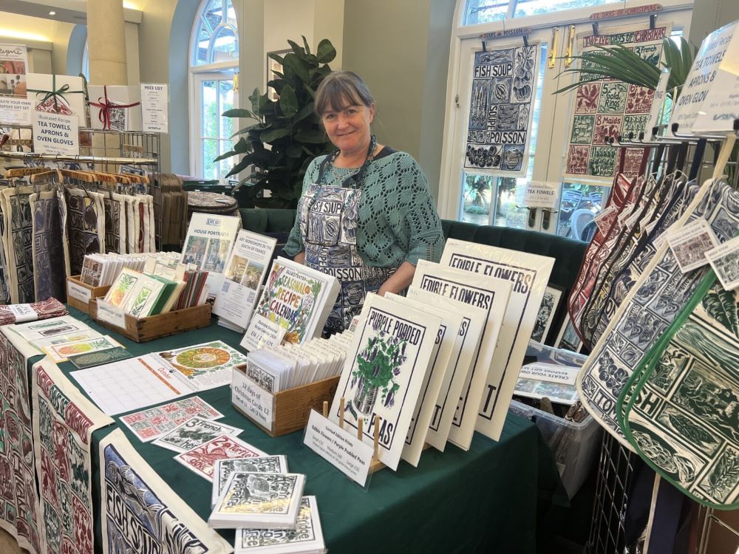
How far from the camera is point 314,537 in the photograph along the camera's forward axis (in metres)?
0.81

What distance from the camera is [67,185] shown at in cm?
224

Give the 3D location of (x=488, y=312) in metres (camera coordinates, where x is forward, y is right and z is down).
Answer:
(1.05, 0.24, 0.07)

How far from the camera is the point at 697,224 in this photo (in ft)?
2.41

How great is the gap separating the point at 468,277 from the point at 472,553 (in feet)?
2.04

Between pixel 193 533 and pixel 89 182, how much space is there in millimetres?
1831

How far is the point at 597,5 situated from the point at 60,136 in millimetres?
3140

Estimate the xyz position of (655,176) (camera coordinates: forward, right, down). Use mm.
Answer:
(1150, 632, -223)

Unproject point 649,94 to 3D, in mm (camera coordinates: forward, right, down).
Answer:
(3104, 1665, -1084)

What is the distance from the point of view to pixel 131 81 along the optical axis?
809cm

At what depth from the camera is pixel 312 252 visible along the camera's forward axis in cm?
193

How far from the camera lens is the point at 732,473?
69 cm

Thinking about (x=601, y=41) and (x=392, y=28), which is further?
(x=392, y=28)

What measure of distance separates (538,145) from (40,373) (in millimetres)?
3323

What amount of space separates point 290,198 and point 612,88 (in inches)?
92.1

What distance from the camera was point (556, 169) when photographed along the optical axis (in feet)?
11.9

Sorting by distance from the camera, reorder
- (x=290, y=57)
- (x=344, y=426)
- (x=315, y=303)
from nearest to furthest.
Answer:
1. (x=344, y=426)
2. (x=315, y=303)
3. (x=290, y=57)

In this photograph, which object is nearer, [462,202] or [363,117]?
[363,117]

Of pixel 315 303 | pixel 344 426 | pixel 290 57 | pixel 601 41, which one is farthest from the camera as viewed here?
pixel 290 57

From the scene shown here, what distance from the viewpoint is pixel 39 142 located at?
2229 mm

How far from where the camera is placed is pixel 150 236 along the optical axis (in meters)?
2.14

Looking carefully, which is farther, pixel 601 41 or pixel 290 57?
pixel 290 57

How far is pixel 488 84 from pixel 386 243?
2.59m
